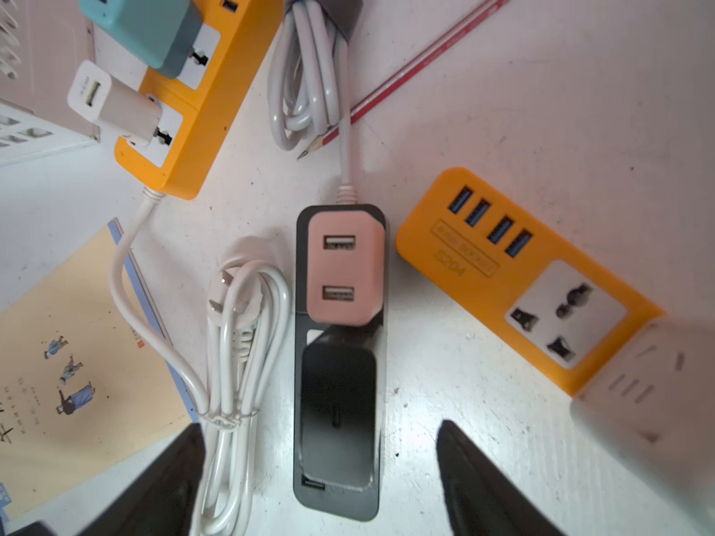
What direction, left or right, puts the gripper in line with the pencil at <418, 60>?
right
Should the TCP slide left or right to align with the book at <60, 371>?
left
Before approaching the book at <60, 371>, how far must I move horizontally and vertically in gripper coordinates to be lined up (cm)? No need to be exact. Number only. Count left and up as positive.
(23, -10)
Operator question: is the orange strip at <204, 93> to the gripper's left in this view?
Yes
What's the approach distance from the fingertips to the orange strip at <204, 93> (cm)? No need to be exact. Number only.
15
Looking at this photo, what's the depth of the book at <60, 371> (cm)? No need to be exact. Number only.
26
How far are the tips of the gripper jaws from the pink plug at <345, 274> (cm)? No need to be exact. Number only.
5
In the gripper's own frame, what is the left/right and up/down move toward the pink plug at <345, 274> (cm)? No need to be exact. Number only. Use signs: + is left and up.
(-1, 3)
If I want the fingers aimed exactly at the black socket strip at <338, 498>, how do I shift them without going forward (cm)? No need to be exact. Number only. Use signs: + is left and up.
(-1, -9)
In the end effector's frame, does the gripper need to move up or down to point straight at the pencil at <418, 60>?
up
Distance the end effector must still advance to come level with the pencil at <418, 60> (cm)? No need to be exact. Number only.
14
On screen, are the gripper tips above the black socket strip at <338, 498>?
Yes
